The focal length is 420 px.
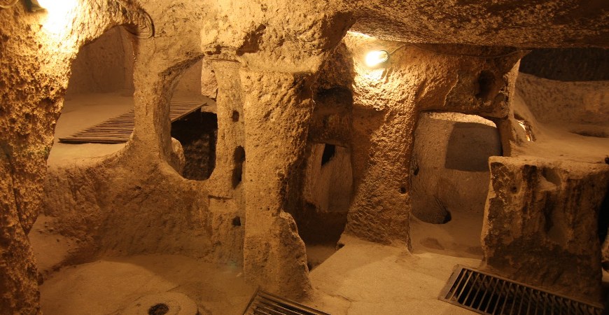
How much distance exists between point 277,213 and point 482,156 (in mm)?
5823

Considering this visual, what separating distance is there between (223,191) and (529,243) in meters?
3.01

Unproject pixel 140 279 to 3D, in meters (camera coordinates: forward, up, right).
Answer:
(4.26, -1.25, -1.69)

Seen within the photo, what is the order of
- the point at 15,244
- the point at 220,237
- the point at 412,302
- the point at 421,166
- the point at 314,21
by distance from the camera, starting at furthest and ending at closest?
the point at 421,166, the point at 220,237, the point at 412,302, the point at 314,21, the point at 15,244

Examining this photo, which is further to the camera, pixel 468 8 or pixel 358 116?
pixel 358 116

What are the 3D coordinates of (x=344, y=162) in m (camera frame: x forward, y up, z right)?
(7.51, -0.09, 0.72)

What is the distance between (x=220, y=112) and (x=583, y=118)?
5.55m

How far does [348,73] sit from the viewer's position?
15.8 ft

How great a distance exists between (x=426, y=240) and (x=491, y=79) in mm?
2957

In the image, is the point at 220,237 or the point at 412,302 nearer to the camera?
the point at 412,302

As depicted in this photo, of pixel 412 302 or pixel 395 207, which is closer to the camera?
pixel 412 302

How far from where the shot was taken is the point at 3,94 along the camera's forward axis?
2.41 metres

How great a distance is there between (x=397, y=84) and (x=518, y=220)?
185 cm

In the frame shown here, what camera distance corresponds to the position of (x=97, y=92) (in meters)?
8.20

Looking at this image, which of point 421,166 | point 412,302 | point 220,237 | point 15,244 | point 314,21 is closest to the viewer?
point 15,244

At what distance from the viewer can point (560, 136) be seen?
5695mm

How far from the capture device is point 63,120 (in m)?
6.27

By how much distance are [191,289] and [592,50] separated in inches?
274

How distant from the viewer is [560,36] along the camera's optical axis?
3.00m

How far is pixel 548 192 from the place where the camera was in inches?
151

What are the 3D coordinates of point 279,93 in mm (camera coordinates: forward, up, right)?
(3291, 508, -197)

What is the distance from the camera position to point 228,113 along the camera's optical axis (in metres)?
3.99

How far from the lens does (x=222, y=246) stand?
438 centimetres
